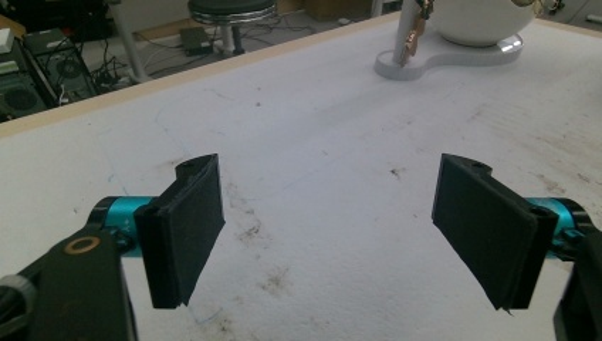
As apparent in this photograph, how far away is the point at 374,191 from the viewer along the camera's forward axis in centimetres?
22.6

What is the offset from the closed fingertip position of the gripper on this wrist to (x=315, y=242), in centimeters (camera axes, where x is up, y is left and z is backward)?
(-3.7, 0.0, -7.9)

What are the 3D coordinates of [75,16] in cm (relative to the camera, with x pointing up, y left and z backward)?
(93.0, 135.8, -184.3)

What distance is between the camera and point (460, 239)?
0.094 m

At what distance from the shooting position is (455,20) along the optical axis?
1.253ft

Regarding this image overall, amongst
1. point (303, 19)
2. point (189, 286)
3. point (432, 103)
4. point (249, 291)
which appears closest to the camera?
point (189, 286)

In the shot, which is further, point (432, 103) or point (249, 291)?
point (432, 103)

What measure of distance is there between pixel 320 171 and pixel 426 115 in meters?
0.136

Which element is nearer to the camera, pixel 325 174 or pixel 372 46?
pixel 325 174

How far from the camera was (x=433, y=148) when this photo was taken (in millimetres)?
264

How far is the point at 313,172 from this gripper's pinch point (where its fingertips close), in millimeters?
127

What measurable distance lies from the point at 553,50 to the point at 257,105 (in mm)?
442

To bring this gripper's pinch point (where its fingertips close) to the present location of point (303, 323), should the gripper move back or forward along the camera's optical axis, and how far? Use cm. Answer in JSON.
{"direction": "forward", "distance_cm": 4.3}

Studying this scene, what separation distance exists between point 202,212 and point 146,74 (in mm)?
1929

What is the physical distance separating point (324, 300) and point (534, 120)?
0.282 m

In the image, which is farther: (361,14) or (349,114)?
(361,14)

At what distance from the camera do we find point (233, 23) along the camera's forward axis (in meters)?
1.018

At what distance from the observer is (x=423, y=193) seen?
0.224 meters

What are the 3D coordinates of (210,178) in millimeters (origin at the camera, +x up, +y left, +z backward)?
(-2, 28, -94)

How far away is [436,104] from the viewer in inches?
12.60

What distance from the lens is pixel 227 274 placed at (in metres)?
0.176

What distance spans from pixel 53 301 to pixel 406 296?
160 mm

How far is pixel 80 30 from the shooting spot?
188.7 centimetres

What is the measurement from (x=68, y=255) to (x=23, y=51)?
5.023 ft

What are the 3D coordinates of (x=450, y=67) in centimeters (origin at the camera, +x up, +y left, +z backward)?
(13.1, -19.1, -39.1)

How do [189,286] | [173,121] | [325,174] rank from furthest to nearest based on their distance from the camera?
[173,121] → [325,174] → [189,286]

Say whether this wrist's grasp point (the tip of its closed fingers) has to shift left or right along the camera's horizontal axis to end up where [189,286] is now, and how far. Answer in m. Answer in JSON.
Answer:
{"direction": "left", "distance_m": 0.039}
